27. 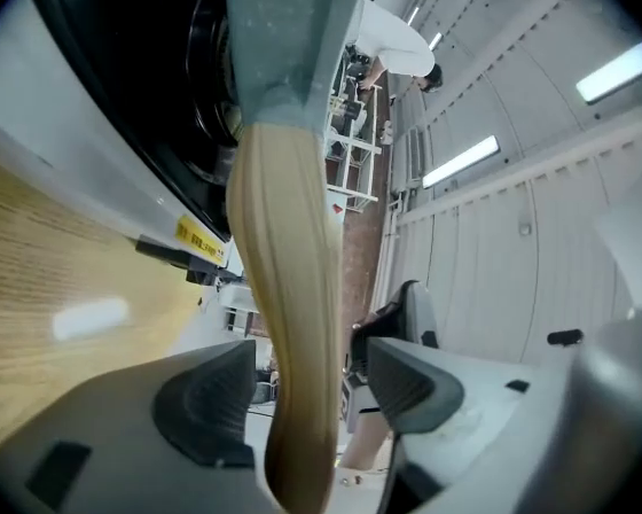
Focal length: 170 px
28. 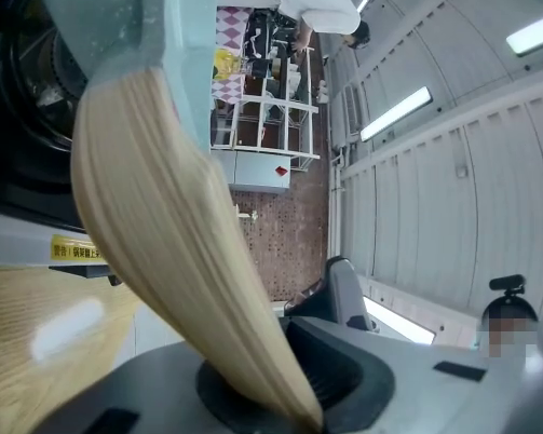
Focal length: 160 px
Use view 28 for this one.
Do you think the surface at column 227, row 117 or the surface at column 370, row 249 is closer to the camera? surface at column 370, row 249
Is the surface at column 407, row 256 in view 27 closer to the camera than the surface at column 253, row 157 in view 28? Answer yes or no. No
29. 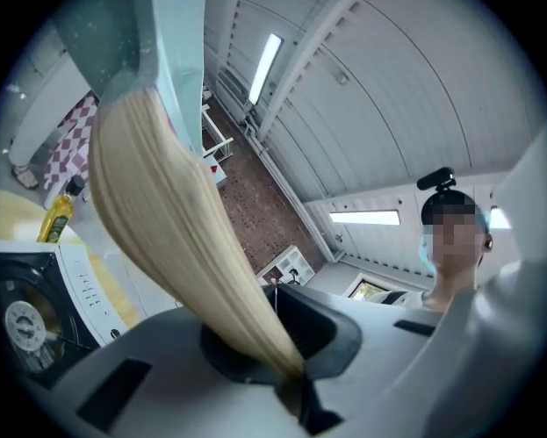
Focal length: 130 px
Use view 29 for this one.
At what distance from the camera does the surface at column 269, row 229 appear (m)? 2.96
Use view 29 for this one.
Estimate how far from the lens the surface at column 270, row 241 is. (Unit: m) 2.96
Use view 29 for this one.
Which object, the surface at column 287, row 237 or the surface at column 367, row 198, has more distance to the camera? surface at column 287, row 237
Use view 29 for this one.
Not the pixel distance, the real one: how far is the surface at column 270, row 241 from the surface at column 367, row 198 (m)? 2.09
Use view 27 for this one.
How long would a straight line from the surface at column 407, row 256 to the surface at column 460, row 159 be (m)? 1.77
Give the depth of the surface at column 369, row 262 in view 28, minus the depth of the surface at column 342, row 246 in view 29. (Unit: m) -0.80
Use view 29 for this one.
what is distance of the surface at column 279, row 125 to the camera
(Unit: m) 2.24
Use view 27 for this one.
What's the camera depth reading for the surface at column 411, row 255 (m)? 2.81
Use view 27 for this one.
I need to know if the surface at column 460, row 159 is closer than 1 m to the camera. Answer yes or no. No
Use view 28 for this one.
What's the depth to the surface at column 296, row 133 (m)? 3.12
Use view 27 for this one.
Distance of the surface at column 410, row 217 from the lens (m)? 2.77
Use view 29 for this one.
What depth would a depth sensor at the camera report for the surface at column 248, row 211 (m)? 2.82
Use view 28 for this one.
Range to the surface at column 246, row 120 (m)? 2.94
